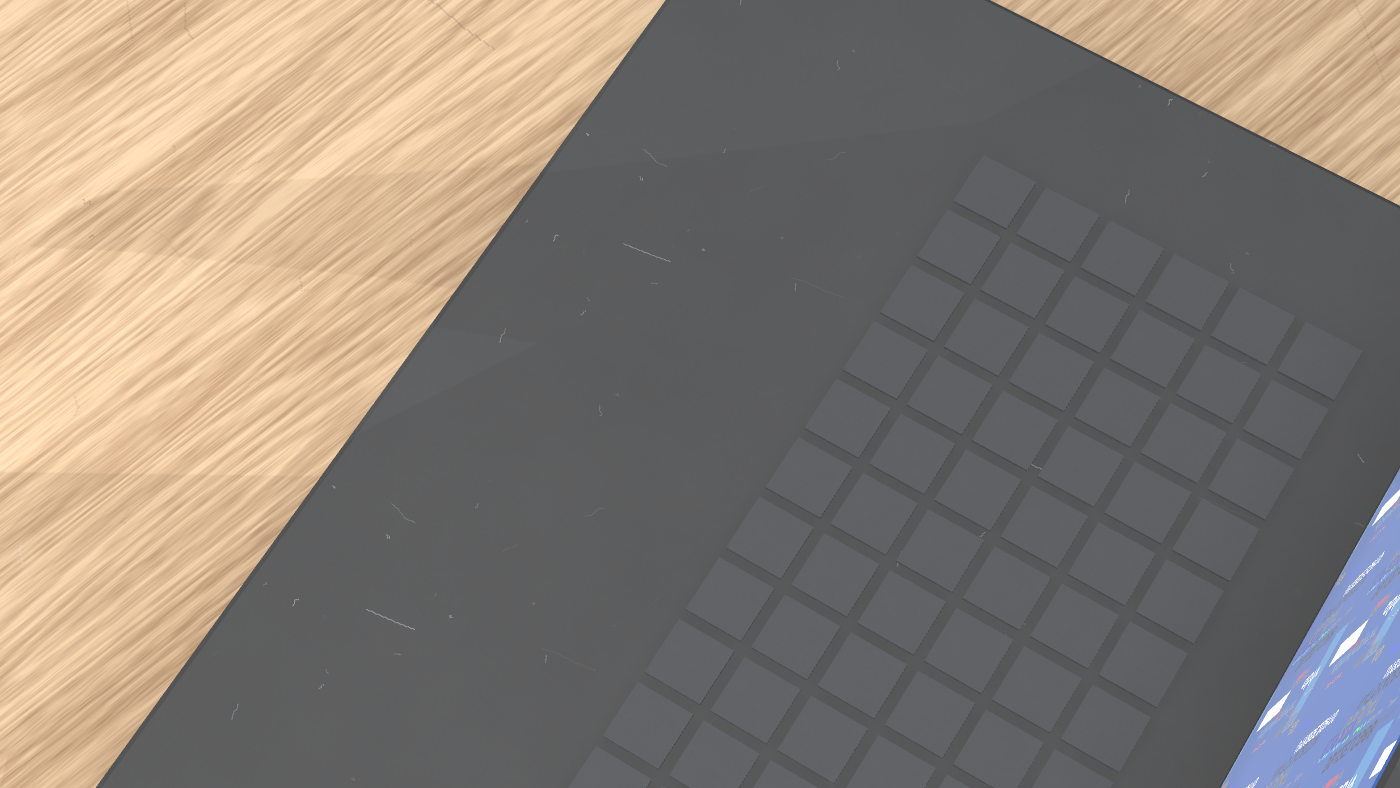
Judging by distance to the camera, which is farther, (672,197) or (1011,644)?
(672,197)

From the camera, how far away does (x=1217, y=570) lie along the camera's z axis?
67.7cm

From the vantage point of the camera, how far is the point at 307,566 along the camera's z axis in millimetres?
686

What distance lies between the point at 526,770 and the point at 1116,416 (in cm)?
17.4

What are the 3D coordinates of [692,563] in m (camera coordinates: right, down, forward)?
(-0.002, 0.042, 0.683)

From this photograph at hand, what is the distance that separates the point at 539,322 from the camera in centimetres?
71.1

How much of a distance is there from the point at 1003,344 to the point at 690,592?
104 mm

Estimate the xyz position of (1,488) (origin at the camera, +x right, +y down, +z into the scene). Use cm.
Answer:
(-18.1, 2.5, 71.0)

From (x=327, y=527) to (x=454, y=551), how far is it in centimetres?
3.3

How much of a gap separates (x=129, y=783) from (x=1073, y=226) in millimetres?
279

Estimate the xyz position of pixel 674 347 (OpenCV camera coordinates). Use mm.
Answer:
(-7, -12, 707)

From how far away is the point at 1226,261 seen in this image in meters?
0.71

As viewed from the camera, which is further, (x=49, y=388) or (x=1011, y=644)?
(x=49, y=388)

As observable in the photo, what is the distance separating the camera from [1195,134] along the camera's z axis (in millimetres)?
728

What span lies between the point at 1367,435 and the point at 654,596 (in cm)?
18.5

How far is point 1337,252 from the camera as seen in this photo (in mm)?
712

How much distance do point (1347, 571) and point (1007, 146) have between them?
5.87 inches

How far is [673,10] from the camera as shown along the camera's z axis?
74.8 cm

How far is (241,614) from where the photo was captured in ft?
2.23

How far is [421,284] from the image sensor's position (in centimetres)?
73.0
